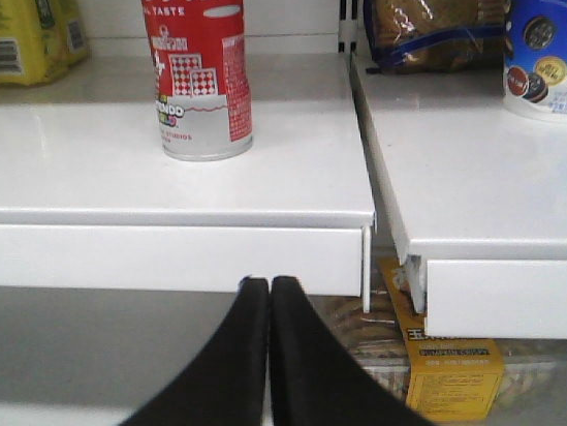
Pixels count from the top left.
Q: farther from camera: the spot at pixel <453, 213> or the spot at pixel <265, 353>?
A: The spot at pixel <453, 213>.
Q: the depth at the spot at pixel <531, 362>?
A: 425 mm.
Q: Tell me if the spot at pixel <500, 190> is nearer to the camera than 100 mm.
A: No.
